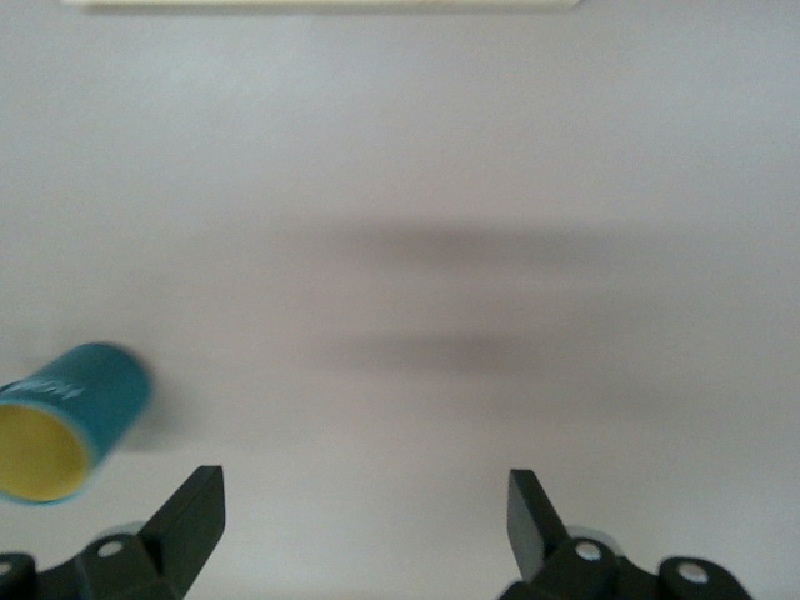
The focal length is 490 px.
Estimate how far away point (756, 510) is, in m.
0.483
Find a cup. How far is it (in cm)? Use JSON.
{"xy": [68, 413], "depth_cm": 31.0}
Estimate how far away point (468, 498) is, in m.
0.457
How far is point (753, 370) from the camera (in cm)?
43.0
